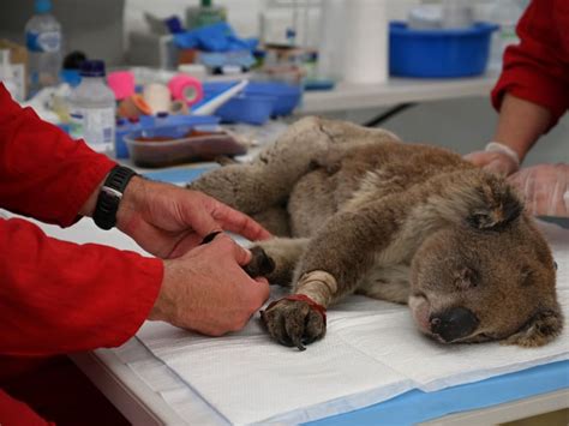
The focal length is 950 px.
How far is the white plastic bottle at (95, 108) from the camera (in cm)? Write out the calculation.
Endpoints: (97, 59), (97, 151)
Actual size ≈ 23.2 cm
Size in pixels = 151 − 59 = 92 px
Depth = focal length × actual size / size in pixels = 950 × 23.2 / 92 = 239.6 cm
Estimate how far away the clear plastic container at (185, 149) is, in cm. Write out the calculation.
Endpoints: (129, 155), (242, 143)
Actual size ≈ 28.6 cm
Size in pixels = √((242 − 129)² + (155 − 143)²) = 114 px
Depth = focal length × actual size / size in pixels = 950 × 28.6 / 114 = 238.3 cm
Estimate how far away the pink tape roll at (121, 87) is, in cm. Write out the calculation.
Endpoints: (121, 70), (121, 100)
Actual size ≈ 8.7 cm
Size in pixels = 100 − 70 = 30 px
Depth = focal length × actual size / size in pixels = 950 × 8.7 / 30 = 275.5 cm
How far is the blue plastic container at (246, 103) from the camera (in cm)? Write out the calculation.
Endpoints: (202, 101), (299, 101)
Actual size ≈ 28.8 cm
Size in pixels = 299 − 202 = 97 px
Depth = focal length × actual size / size in pixels = 950 × 28.8 / 97 = 282.1 cm
